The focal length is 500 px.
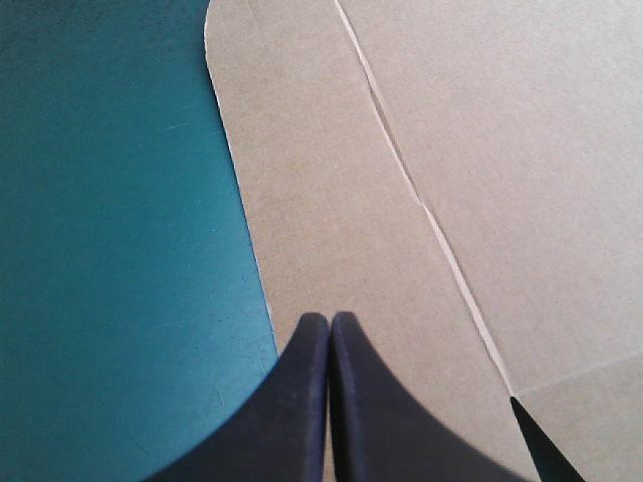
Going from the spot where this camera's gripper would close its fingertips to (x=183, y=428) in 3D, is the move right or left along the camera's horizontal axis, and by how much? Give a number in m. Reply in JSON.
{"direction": "left", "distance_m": 0.066}

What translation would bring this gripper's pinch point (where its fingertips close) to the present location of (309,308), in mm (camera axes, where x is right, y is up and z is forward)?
(-7, -17, 143)

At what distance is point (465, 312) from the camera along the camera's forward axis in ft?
0.888

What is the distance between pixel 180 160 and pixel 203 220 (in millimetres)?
47

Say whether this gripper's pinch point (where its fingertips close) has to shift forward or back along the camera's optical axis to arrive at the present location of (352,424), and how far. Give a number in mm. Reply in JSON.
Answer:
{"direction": "back", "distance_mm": 49}

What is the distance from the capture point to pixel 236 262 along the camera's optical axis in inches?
10.83

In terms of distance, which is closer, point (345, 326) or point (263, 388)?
point (263, 388)

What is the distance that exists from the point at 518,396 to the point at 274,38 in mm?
286

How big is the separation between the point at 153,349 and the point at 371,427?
0.204m

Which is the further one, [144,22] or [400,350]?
[144,22]

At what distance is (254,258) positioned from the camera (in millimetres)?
278

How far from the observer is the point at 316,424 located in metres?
0.074

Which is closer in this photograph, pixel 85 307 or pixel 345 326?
pixel 345 326

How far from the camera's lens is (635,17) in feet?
1.075

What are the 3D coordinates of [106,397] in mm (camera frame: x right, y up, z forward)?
(-102, -86, 239)

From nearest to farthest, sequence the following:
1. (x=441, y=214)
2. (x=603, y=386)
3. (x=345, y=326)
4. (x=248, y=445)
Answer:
1. (x=248, y=445)
2. (x=345, y=326)
3. (x=603, y=386)
4. (x=441, y=214)

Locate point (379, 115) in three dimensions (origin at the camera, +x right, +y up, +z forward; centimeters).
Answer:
(4.0, 7.0, 34.0)

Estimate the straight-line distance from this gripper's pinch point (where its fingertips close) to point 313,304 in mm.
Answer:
145

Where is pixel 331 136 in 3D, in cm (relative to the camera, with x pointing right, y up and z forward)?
(0.7, 5.4, 32.7)

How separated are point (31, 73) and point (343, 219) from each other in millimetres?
237

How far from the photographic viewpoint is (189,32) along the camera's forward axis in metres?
0.369

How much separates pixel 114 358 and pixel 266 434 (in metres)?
0.205

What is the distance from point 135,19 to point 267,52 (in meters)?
0.105

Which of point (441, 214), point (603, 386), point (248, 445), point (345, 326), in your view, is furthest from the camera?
point (441, 214)

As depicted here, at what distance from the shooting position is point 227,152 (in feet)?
1.032

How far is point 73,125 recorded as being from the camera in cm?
32.0

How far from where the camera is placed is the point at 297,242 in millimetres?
285
